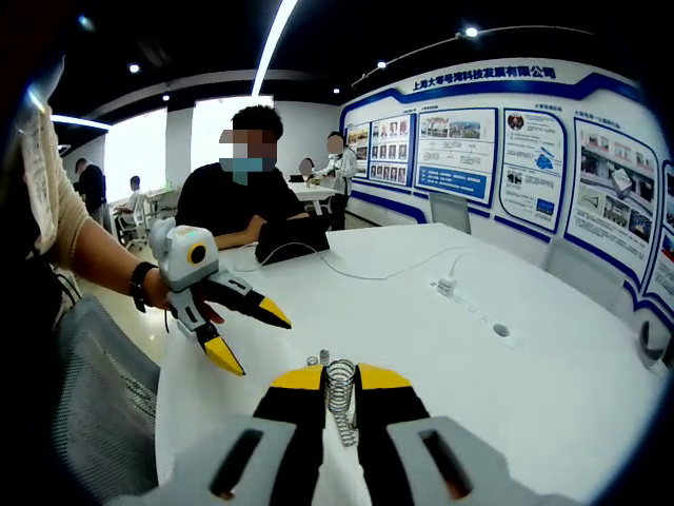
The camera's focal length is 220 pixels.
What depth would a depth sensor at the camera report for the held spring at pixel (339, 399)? 0.117 meters.
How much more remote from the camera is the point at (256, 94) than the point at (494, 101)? 1.791 meters.
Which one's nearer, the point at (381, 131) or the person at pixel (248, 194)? The person at pixel (248, 194).
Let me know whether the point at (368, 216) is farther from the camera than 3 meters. Yes.
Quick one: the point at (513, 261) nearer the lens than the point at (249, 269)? No.
